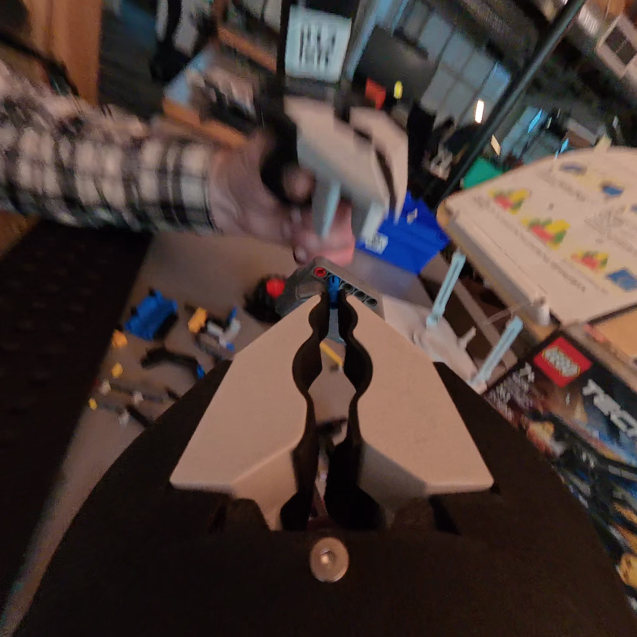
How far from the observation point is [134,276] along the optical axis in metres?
0.344

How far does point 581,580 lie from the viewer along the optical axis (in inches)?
1.88

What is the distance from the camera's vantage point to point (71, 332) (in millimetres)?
262

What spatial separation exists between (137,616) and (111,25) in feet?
18.501

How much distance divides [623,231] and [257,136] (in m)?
0.420

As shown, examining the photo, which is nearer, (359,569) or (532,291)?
(359,569)

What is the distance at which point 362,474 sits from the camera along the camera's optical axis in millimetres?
76

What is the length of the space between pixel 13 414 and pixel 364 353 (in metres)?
0.229

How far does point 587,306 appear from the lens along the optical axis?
1.079ft

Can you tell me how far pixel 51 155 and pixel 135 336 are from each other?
165 millimetres

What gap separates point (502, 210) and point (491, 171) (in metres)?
3.027

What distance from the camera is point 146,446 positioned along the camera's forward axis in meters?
0.071

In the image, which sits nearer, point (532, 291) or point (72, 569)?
point (72, 569)

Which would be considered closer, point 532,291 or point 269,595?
point 269,595

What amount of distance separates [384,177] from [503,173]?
346.0cm

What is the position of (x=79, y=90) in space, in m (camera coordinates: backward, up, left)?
(-0.666, 0.427, 0.446)

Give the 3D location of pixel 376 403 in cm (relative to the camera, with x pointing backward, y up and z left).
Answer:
(-7.9, -2.1, -1.4)

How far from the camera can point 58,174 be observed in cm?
30.0

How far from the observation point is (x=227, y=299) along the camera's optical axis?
403 mm

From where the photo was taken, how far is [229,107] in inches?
29.22

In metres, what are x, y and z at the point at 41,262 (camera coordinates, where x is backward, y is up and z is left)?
(-0.299, 0.047, 0.235)
